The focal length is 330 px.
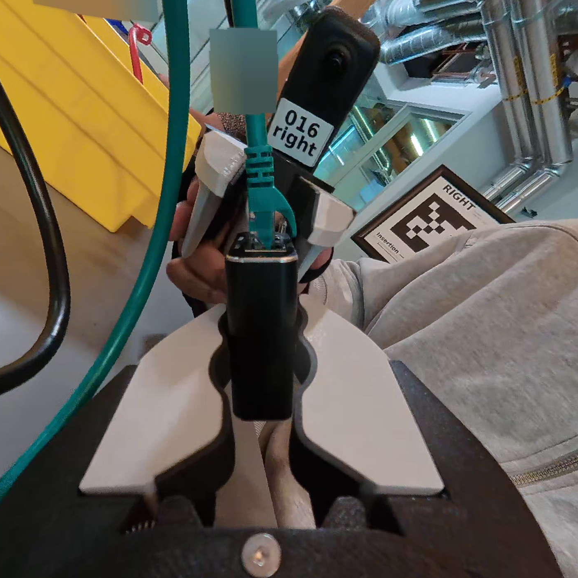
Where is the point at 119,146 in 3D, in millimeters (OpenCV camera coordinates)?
(-122, -98, 243)

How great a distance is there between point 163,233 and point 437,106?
4066 millimetres

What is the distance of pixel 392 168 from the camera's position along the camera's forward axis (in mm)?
4802

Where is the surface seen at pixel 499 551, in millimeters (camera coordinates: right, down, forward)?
(34, 43, 51)

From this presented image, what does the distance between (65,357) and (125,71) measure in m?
0.183

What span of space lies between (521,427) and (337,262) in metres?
0.262

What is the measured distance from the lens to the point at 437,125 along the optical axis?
3.985 m

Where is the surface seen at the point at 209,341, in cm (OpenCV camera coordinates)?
(-2.5, 1.7, 9.9)

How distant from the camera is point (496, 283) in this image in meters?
0.322

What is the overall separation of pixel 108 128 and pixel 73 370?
17.4 centimetres

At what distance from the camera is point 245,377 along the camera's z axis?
10.9 cm

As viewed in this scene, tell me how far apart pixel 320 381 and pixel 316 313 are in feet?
0.114

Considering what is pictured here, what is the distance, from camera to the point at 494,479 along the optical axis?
0.207 ft

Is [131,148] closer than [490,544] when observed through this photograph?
No

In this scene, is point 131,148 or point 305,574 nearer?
point 305,574

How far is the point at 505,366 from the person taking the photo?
27.8 centimetres

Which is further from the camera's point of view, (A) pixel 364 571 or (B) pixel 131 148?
(B) pixel 131 148

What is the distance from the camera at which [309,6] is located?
460.6 cm

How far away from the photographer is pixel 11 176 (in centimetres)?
22.1

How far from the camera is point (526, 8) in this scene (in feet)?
7.199

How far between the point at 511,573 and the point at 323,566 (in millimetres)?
30
